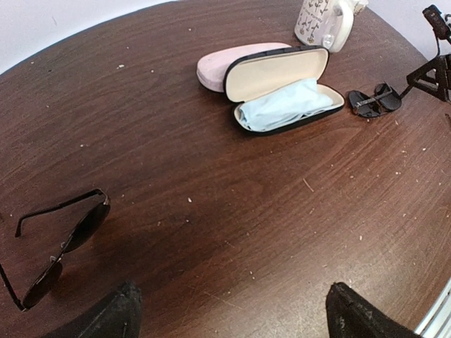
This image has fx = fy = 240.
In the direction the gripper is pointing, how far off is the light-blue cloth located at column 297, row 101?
24 cm
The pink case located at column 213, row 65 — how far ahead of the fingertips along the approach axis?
24 cm
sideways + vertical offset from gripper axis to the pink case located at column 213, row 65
2 cm to the left, then 10 cm up
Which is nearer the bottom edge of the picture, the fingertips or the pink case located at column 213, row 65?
the fingertips
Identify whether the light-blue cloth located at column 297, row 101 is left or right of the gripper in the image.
right
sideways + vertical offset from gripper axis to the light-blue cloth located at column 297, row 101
8 cm to the right, then 6 cm up
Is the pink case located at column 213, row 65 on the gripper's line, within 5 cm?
nope
